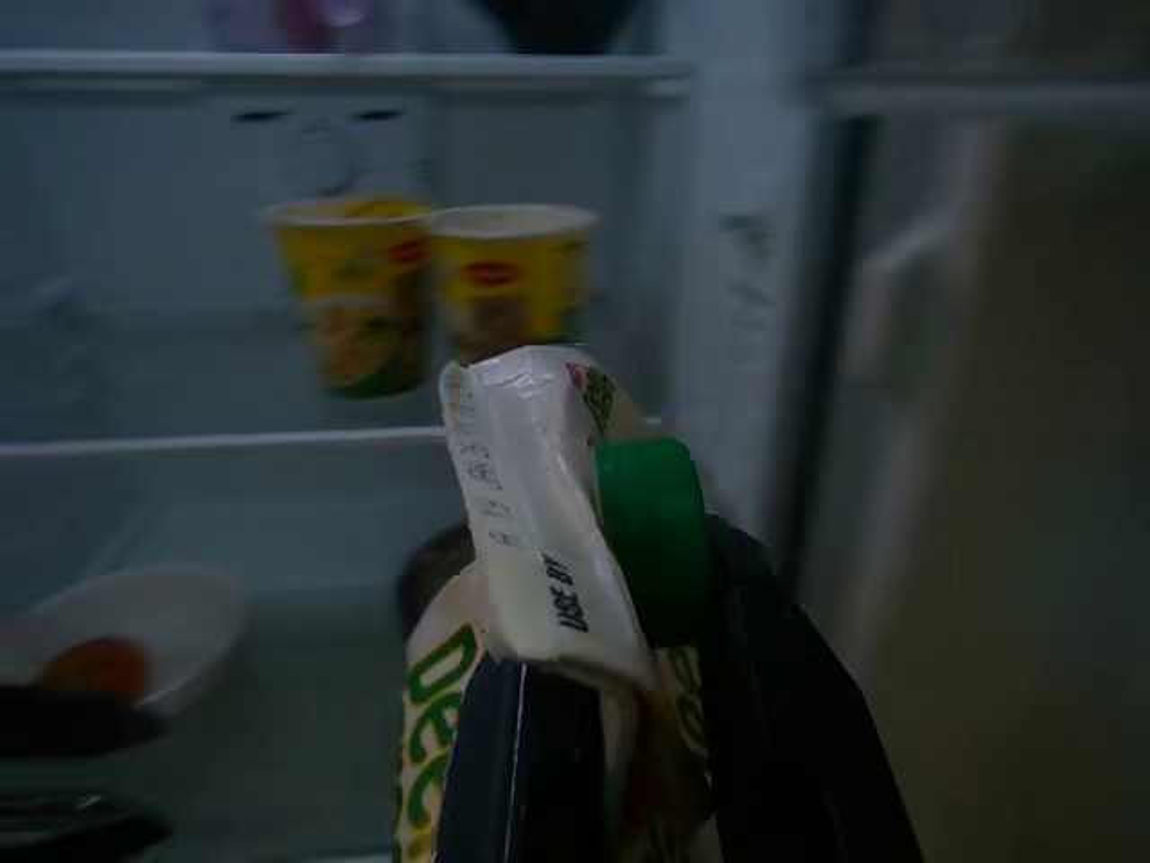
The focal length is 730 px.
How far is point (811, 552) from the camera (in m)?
0.253
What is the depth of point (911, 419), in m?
0.168
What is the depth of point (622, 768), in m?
0.069
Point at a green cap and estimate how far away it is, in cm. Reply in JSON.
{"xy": [651, 534], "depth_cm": 8.6}
